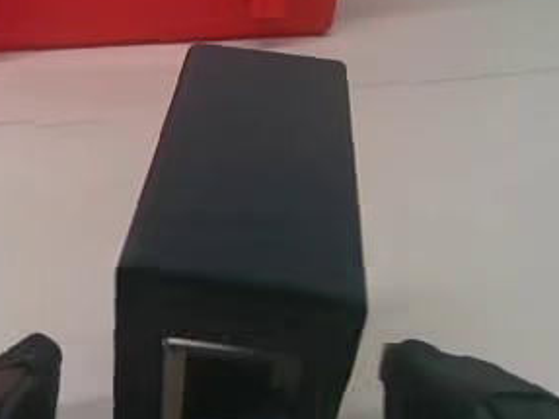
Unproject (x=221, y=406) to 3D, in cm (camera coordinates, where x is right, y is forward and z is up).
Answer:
(-0.6, 7.3, -1.9)

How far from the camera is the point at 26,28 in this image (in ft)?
0.792

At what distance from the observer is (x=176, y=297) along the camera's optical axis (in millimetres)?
69

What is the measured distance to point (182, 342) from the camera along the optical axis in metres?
0.070

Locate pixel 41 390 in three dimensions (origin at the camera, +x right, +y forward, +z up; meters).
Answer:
(-0.027, 0.084, -0.021)

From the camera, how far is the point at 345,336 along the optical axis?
2.72 inches

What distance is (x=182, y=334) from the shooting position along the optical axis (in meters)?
0.070

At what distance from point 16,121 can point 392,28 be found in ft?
0.435

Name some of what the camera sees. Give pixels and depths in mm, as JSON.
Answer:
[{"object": "small black box", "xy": [238, 281], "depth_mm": 68}]

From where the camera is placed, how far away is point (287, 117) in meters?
0.100

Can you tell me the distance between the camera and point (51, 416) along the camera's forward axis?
9.1 cm

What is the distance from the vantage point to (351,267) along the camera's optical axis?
7.2cm

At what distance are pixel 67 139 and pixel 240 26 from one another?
3.19 inches
